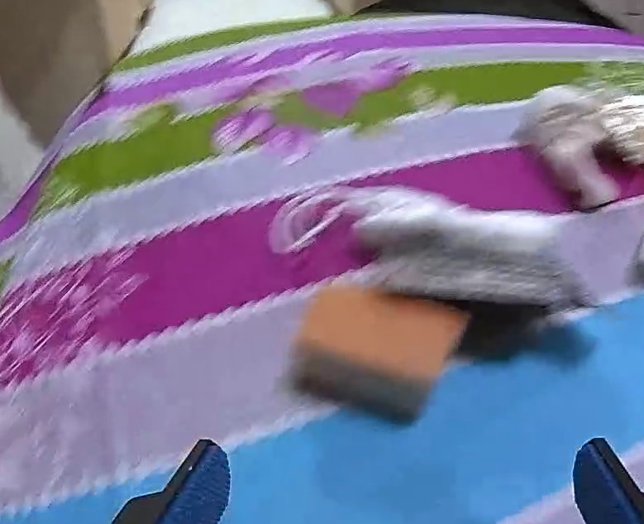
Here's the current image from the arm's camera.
| the spot at column 508, row 331 distance from viewpoint | 7.7 in. |
| range to the spot at column 579, row 443 | 6.2 in. |
| range to the spot at column 409, row 422 | 6.8 in. |
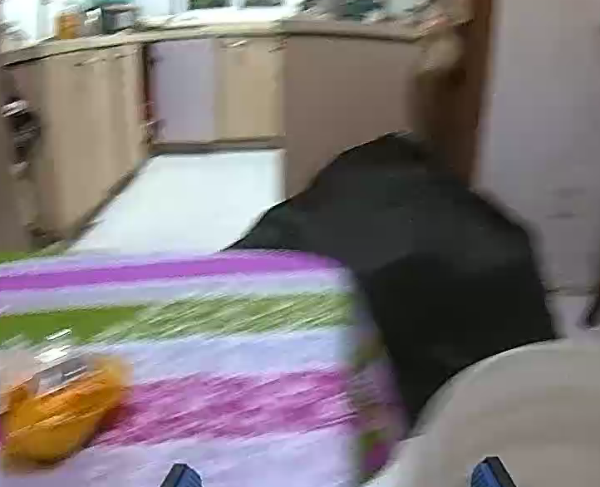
| the spot at column 270, row 248 distance from viewpoint | 51.1 in. |
| range to the spot at column 16, row 307 | 17.2 in. |
| range to the spot at column 200, row 39 | 113.6 in. |
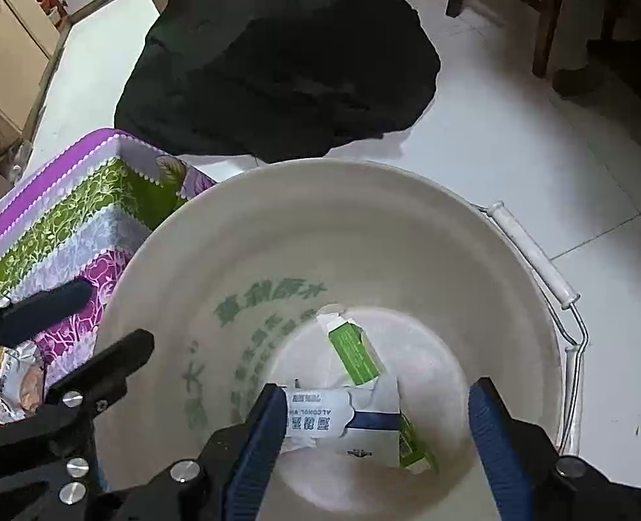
| the spot at column 601, row 256 distance from viewpoint | 27.5 in. |
| range to the spot at column 521, row 340 | 7.0 in. |
| range to the spot at column 232, row 121 | 36.6 in. |
